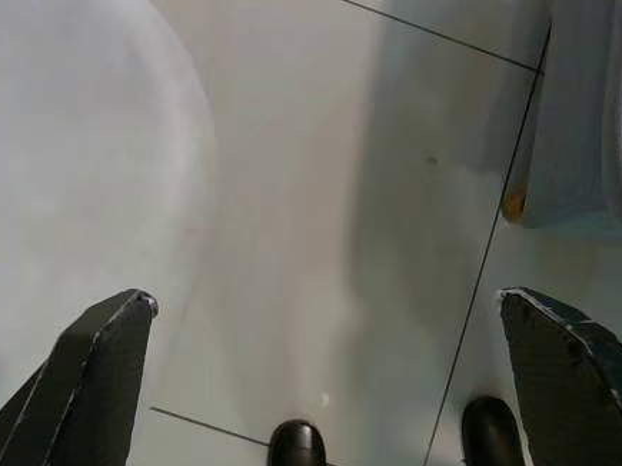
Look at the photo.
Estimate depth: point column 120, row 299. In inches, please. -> roughly 4.0 inches
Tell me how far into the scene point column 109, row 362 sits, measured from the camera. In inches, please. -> roughly 3.4 inches
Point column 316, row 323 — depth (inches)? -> roughly 28.6 inches
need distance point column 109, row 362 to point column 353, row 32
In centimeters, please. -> roughly 78.1 centimeters
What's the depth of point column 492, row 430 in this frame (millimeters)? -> roughly 700 millimeters
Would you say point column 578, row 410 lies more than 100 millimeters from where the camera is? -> no
